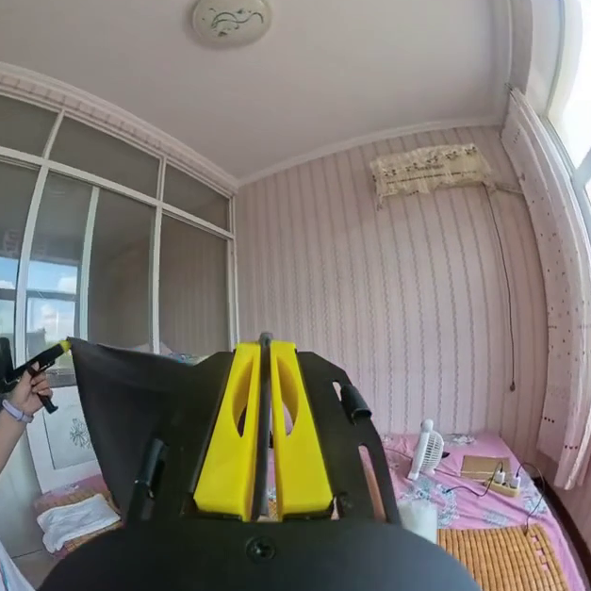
how far away is pixel (73, 295) from the camera in this shot
Answer in inches.
Answer: Estimated at 45.2 inches.
Quick one: pixel (201, 468) or pixel (66, 254), which is farther out from the camera?
Answer: Pixel (66, 254) sits farther back.
Depth to pixel (291, 489), please. Answer in inches.
Answer: Depth: 2.1 inches.
Distance of pixel (73, 295) relative to pixel (201, 468), in inches?
Answer: Estimated: 64.1 inches.
Pixel (328, 210) or pixel (297, 481), which one's closer?
Answer: Looks like pixel (297, 481).
What is the distance between pixel (66, 254) and pixel (297, 481), measured point to point, in inches?
Answer: That's roughly 66.8 inches.
What depth does the camera see pixel (420, 139) at, in inches?
Answer: Close to 74.8 inches.
